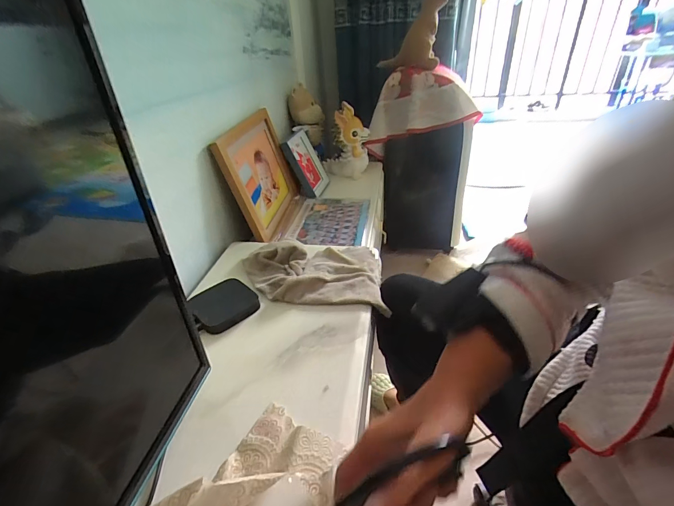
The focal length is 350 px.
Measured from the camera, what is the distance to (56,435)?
0.369m

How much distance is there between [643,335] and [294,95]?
109.3 centimetres

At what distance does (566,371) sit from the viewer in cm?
38.0

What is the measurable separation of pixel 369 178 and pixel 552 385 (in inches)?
36.30

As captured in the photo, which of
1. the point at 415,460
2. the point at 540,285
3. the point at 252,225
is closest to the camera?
the point at 415,460

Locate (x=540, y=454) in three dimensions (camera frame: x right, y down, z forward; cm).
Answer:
(20.1, 19.9, 34.3)

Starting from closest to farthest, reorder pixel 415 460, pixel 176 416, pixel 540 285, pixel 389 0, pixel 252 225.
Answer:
pixel 415 460, pixel 540 285, pixel 176 416, pixel 252 225, pixel 389 0

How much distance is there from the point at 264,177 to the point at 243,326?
46.5 centimetres

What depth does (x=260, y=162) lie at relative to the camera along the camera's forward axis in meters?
0.879

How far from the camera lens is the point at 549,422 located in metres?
0.338

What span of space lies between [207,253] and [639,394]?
0.785 m

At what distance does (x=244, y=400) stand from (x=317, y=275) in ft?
0.811

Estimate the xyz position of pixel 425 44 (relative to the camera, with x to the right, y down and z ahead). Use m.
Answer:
(0.303, -0.715, 1.190)

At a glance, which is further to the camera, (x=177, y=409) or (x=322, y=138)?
(x=322, y=138)

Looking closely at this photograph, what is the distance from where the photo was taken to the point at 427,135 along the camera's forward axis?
1.209m

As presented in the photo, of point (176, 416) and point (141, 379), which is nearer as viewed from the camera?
point (176, 416)

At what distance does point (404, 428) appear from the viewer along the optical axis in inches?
10.76

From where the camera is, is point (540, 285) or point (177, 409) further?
point (177, 409)

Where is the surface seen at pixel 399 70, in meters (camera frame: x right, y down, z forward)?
(0.213, -0.622, 1.180)

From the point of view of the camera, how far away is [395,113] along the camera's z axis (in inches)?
45.09

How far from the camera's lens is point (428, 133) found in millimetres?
1208

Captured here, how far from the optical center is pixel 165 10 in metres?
0.583

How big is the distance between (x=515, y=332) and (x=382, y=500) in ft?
0.619
